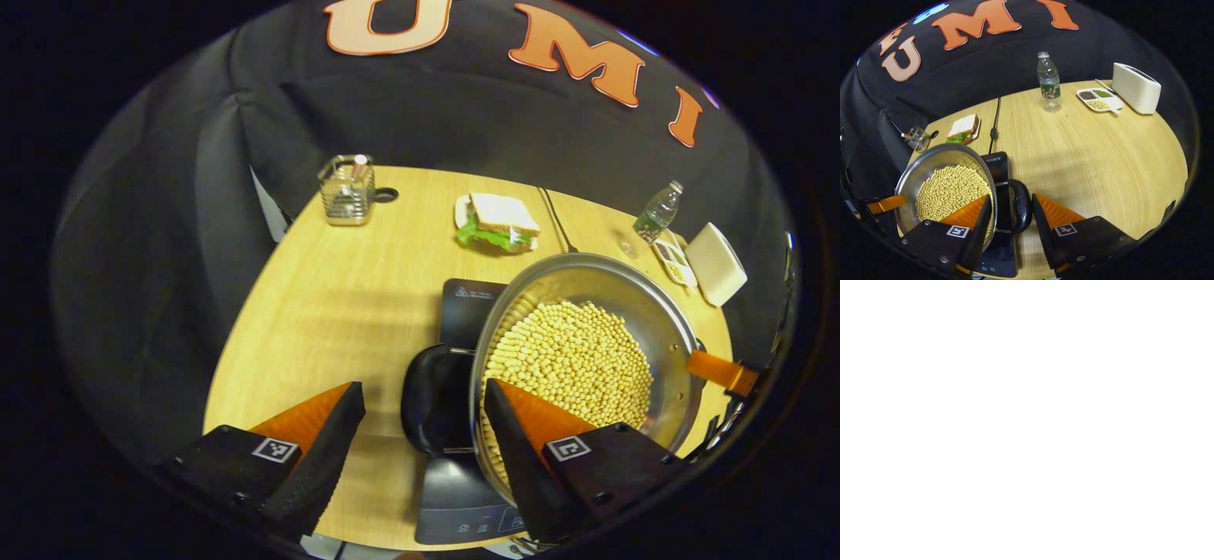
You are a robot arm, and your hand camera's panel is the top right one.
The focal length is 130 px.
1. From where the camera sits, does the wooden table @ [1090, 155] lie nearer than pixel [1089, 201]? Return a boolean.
False
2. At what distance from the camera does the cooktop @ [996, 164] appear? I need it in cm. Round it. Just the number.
28
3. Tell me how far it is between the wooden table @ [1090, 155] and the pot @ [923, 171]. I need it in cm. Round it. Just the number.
40
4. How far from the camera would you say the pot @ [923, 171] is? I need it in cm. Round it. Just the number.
19
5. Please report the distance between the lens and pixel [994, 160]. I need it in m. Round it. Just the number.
0.28
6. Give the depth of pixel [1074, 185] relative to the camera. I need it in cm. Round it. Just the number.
26
